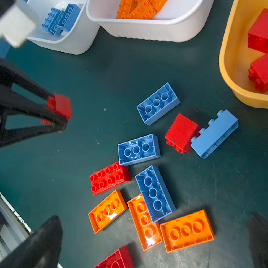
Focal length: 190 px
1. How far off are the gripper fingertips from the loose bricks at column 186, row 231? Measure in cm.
17.7 cm away.
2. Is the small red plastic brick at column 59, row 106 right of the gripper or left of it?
Left for the small red plastic brick at column 59, row 106.
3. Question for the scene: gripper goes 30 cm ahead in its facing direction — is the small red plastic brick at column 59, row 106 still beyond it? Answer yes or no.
No.
